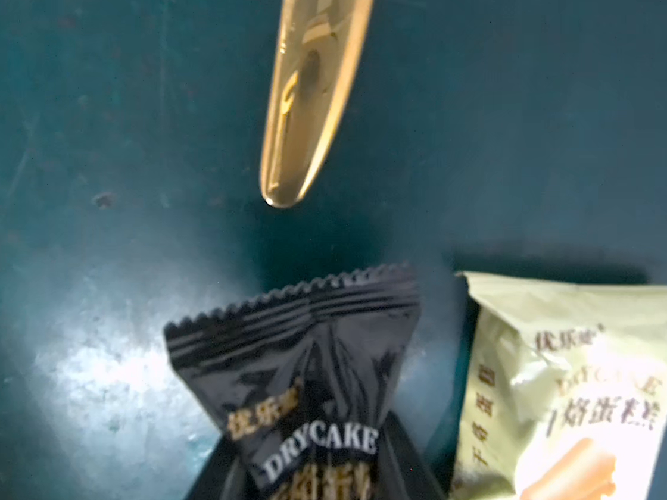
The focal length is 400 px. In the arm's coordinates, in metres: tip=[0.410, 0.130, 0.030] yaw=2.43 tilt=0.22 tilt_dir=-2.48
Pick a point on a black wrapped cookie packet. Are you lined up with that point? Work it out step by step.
Black wrapped cookie packet: at (297, 376)
Where the gripper would land: (318, 446)
Error right in the image: about -0.006 m
Error up in the image: about 0.027 m
Image right, in the arm's axes = (cos(yaw), sin(yaw)) = (cos(2.43), sin(2.43)) = (-0.757, 0.653)
Image up, in the arm's axes = (-sin(yaw), cos(yaw)) = (-0.653, -0.757)
Move = error right * image right + error up * image up = -0.006 * (-0.757, 0.653) + 0.027 * (-0.653, -0.757) = (-0.013, -0.024) m
Goal = tip + move = (0.410, 0.130) + (-0.013, -0.024) = (0.397, 0.106) m
Length of the move = sqrt((-0.013)^2 + (-0.024)^2) = 0.027 m
Lined up (within 0.02 m)? 0.027 >= 0.02, so no
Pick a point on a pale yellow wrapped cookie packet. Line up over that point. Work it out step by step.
Pale yellow wrapped cookie packet: at (569, 418)
Where the gripper would land: (318, 446)
Error right in the image: about 0.060 m
Error up in the image: about 0.005 m
Image right, in the arm's axes = (cos(yaw), sin(yaw)) = (cos(2.43), sin(2.43)) = (-0.757, 0.653)
Image up, in the arm's axes = (-sin(yaw), cos(yaw)) = (-0.653, -0.757)
Move = error right * image right + error up * image up = 0.060 * (-0.757, 0.653) + 0.005 * (-0.653, -0.757) = (-0.049, 0.035) m
Goal = tip + move = (0.410, 0.130) + (-0.049, 0.035) = (0.361, 0.165) m
Length of the move = sqrt((-0.049)^2 + 0.035^2) = 0.060 m
Lined up to begin with (within 0.02 m)? 0.060 >= 0.02, so no
